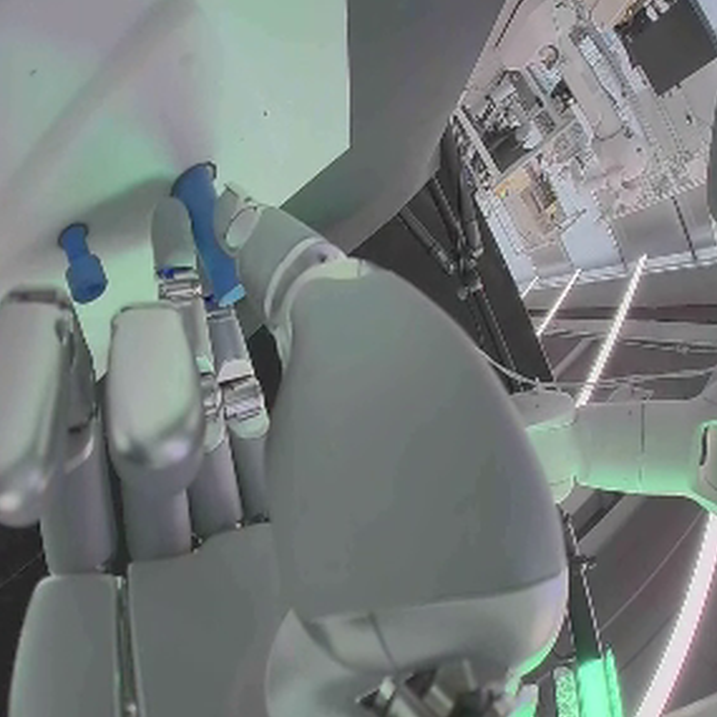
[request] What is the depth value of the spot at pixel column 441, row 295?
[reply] ~0.673 m.
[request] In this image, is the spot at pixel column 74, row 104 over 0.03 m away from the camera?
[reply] Yep.
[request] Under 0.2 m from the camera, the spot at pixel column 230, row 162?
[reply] Yep.
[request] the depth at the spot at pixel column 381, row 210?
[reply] ~0.491 m.
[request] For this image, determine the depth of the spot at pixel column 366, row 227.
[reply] ~0.527 m.
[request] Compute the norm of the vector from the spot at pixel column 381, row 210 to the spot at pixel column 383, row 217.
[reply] ~0.082 m.
